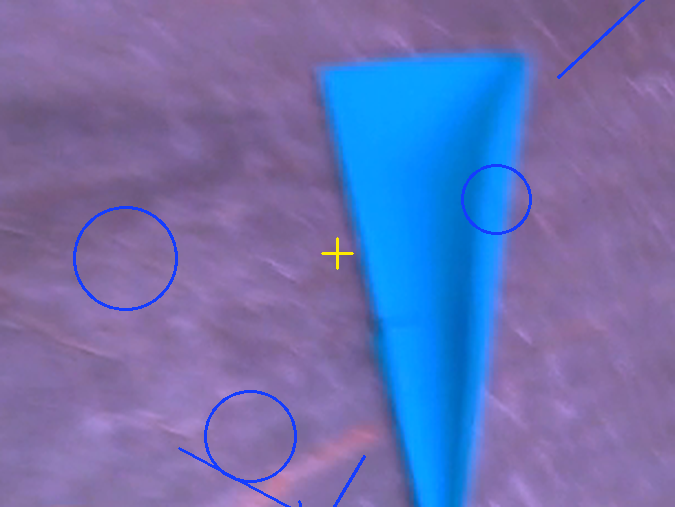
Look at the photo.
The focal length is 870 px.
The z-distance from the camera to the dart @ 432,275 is 306 mm.
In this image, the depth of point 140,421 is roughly 256 mm.
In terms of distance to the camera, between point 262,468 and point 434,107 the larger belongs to point 434,107.
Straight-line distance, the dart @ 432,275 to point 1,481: 153 mm.
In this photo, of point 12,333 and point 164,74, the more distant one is point 164,74.
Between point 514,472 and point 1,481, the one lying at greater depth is point 514,472.
